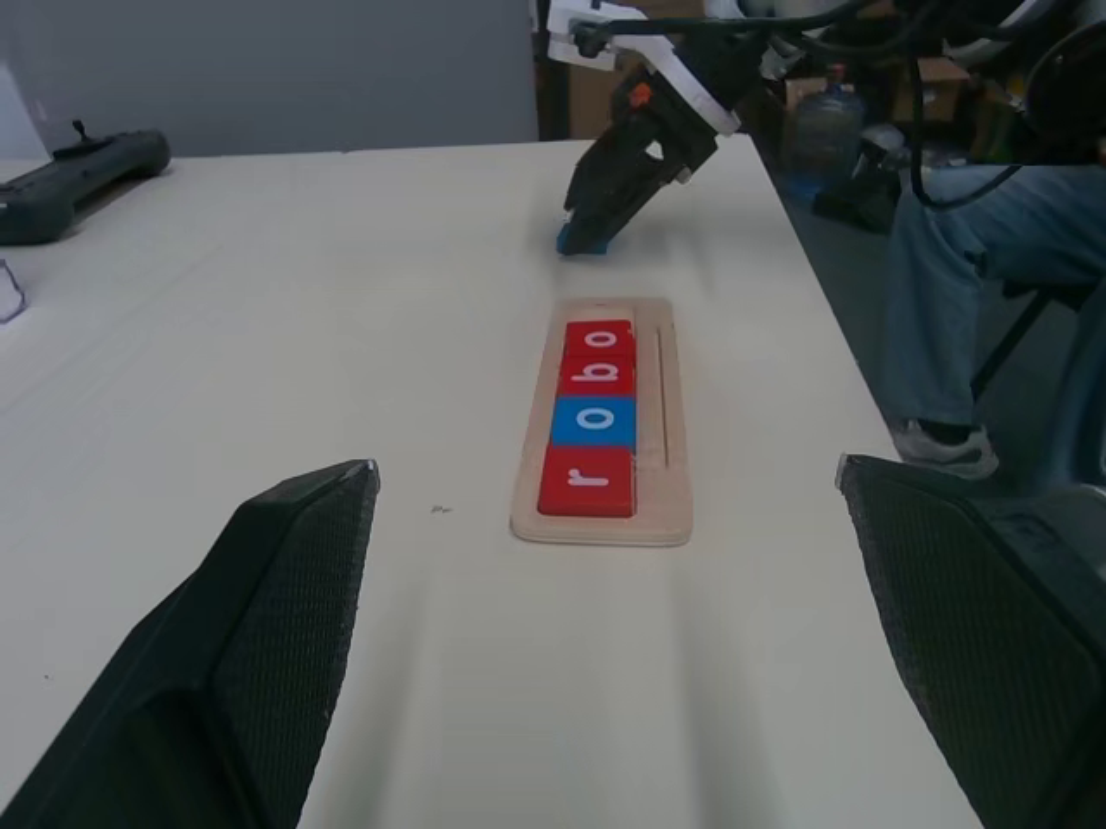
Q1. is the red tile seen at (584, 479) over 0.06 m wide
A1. No.

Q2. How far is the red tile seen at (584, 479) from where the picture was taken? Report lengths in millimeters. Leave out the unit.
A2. 245

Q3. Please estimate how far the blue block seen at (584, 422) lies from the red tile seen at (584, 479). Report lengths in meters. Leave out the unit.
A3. 0.035

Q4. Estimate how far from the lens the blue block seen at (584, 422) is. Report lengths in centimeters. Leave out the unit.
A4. 27.4

